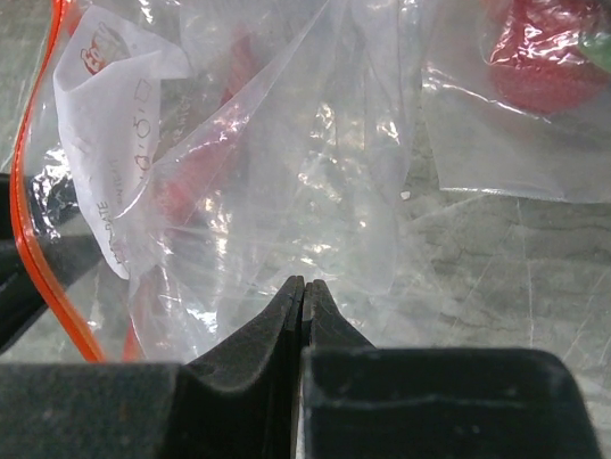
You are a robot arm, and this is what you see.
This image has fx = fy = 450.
Estimate how far the white label @ (112, 133) lies from the spot at (588, 320) in the physical scene. (in millimeters) Tell me briefly. -> Close to 219 millimetres.
In this image, which is closer: the spot at (189, 105) or the white label @ (112, 133)? Tell me briefly. -> The white label @ (112, 133) is closer to the camera.
Estimate the distance between the camera and the spot at (23, 17). (in millimeters) Tell me briefly. -> Roughly 394 millimetres.
Which of the spot at (391, 82) and the spot at (588, 320) is the camera farther from? Tell me briefly. -> The spot at (391, 82) is deeper.
What distance is the spot at (130, 92) from the camera at (millimeters)? Tell me briefly. -> It's roughly 222 millimetres from the lens.
what depth is the spot at (11, 268) at
(in millimeters) Tell me briefly. -> About 211 millimetres.
Quick one: depth of the spot at (372, 275) (millimeters)? Tell me briefly. -> Around 205 millimetres.
Report the point-to-point distance between the spot at (23, 17) and the spot at (372, 275). (in millimeters) Tell me briefly. -> 391 millimetres or so.
